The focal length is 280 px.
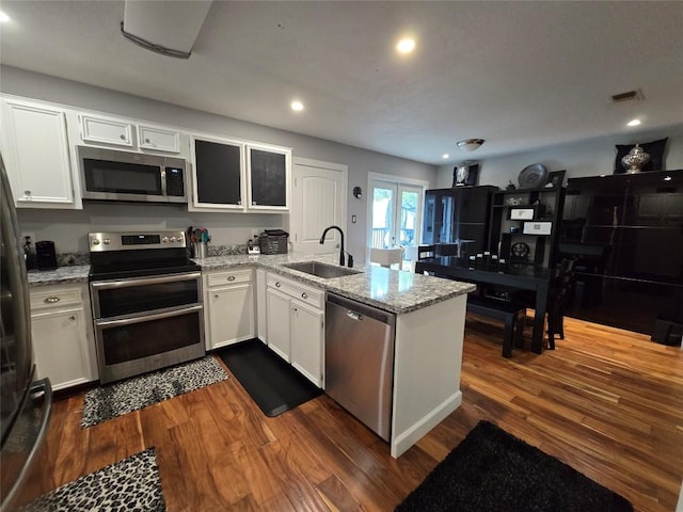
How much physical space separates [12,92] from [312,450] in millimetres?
3465

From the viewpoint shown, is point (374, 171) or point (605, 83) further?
point (374, 171)

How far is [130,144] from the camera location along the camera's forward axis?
7.89ft

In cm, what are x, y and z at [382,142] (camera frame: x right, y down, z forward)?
(61, -168, 413)

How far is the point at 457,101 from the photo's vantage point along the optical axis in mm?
2648

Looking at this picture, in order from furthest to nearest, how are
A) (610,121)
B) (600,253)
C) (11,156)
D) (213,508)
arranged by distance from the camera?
(600,253)
(610,121)
(11,156)
(213,508)

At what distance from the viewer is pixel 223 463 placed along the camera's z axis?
5.19 ft

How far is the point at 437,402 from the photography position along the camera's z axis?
1.89 m

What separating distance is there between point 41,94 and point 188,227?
1482 millimetres

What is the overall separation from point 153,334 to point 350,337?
1727 mm

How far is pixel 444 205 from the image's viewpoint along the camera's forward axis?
539cm

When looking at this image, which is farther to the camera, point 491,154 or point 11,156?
point 491,154

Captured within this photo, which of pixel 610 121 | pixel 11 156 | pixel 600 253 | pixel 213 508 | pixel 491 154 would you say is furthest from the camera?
pixel 491 154

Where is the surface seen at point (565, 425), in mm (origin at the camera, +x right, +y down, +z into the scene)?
(1521, 1151, 1907)

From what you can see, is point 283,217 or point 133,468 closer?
point 133,468

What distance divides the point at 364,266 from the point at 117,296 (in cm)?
199

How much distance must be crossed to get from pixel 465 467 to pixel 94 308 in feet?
8.86

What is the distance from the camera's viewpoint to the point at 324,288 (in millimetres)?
1928

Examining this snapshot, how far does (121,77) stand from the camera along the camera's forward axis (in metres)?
2.30

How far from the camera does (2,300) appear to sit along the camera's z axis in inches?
28.2

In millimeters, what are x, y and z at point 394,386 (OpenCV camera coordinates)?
(296, 732, 1569)

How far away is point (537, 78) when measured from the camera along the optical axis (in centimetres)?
218

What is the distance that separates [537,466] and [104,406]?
9.26ft
